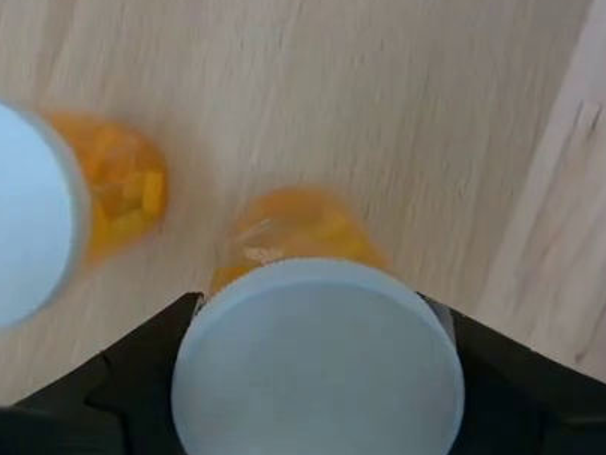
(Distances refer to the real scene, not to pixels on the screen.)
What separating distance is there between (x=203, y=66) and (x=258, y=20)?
0.021m

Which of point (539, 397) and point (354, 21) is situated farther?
point (354, 21)

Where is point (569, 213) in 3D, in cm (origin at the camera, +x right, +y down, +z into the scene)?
(14.9, -0.8, 28.8)

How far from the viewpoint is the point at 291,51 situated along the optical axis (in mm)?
140

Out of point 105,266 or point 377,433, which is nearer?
point 377,433

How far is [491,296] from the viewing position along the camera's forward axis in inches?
11.70

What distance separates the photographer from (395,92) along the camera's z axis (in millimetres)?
141

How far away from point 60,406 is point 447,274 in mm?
118

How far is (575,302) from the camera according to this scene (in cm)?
29.6

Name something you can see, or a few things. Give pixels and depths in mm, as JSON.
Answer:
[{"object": "white cap", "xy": [317, 380], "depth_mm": 71}]

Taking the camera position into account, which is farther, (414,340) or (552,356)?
(552,356)

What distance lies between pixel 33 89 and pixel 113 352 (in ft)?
0.359

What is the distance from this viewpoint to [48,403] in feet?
0.187

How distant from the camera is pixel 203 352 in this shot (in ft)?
0.227

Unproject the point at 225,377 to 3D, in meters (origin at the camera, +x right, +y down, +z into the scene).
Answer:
(-0.011, 0.022, 0.070)

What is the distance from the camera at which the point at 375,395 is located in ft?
0.235

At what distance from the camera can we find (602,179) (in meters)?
0.285

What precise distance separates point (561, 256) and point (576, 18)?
0.186 m
